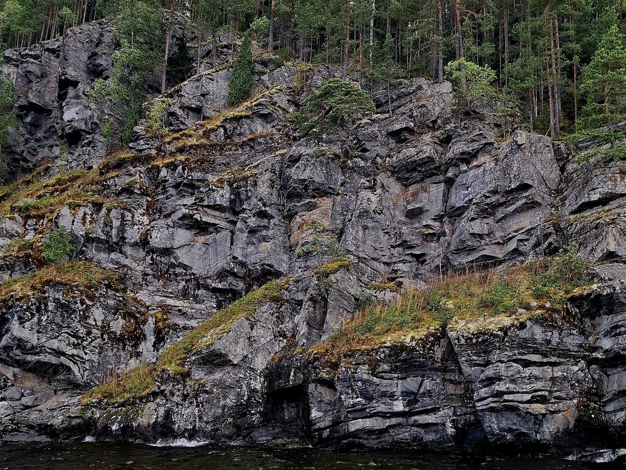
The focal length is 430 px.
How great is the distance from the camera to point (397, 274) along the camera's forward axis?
26.0 m

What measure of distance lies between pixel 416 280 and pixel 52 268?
22.0 metres

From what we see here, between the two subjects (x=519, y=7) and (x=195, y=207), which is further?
(x=519, y=7)

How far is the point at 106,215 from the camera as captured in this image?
2962 cm

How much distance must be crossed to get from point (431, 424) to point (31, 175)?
43863 mm

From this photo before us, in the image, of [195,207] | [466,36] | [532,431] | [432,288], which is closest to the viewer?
[532,431]

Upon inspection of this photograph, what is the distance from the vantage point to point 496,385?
624 inches

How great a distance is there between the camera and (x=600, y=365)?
1553 centimetres

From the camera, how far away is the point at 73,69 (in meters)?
47.0

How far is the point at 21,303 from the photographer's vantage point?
23401 millimetres

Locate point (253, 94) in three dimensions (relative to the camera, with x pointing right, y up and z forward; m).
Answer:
(-5.67, 13.45, 41.25)

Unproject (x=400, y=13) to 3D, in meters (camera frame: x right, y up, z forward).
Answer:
(9.51, 24.04, 46.24)

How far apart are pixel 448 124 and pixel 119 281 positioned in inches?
968

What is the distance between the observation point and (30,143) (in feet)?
152

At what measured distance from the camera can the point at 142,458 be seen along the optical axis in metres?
15.9

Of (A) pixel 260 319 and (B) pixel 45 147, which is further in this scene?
(B) pixel 45 147

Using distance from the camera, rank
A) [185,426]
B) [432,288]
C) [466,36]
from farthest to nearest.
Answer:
[466,36] → [432,288] → [185,426]

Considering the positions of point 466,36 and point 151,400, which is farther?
point 466,36

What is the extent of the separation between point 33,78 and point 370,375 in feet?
167

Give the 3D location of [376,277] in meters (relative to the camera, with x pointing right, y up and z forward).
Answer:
(3.76, -2.48, 25.13)

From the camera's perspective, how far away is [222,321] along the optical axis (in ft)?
78.4

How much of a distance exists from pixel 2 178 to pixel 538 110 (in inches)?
2030

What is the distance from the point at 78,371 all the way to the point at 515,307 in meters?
21.8
